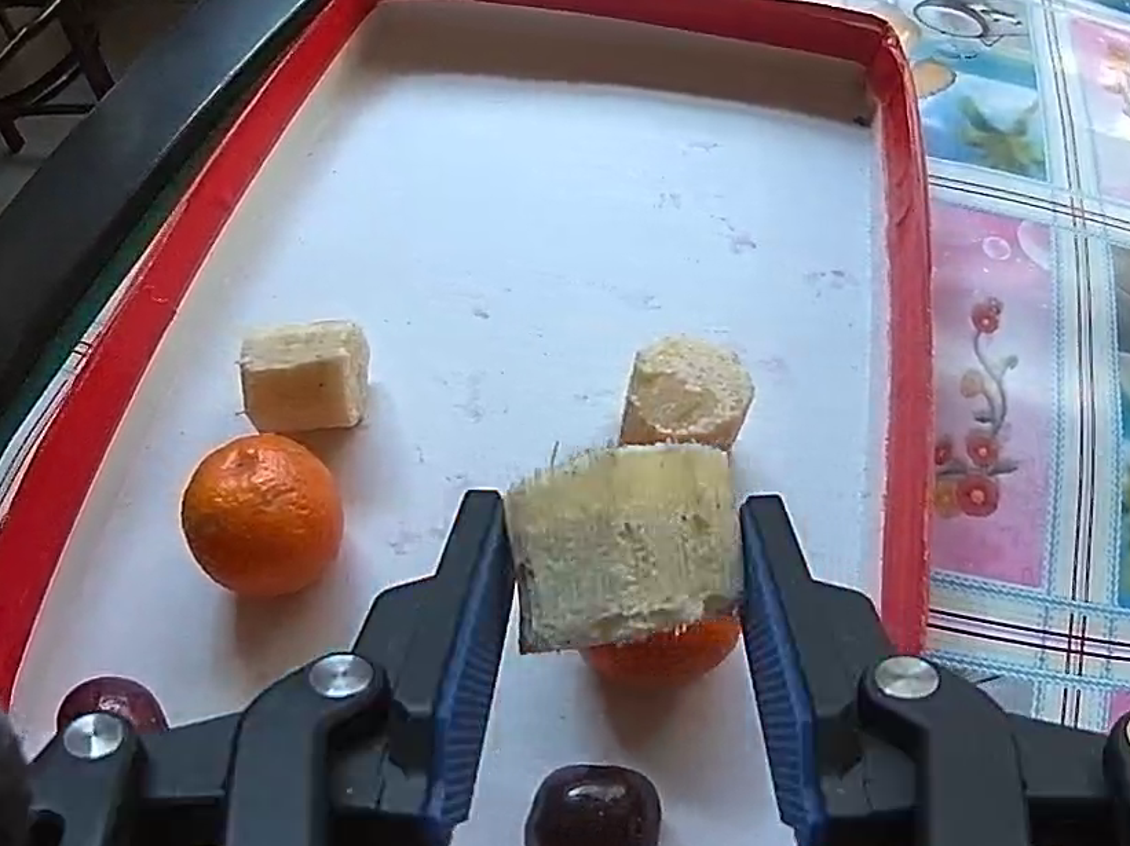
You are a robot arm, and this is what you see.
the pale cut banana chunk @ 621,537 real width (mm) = 29
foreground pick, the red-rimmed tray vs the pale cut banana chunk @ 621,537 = pale cut banana chunk
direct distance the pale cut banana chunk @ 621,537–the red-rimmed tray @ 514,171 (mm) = 182
